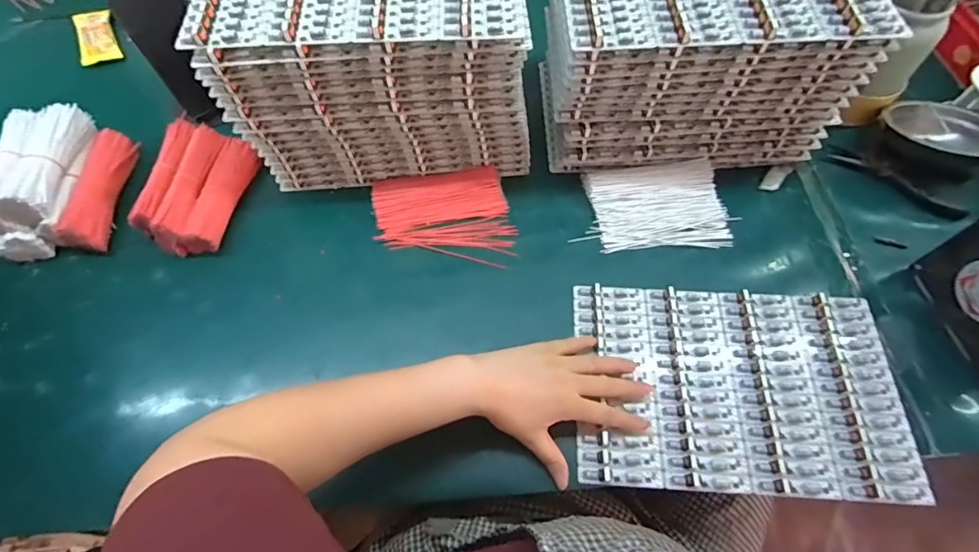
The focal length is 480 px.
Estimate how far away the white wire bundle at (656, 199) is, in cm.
55.9
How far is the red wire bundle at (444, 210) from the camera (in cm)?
55.5
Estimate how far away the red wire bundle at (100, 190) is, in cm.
55.6
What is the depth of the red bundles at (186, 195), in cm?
55.9
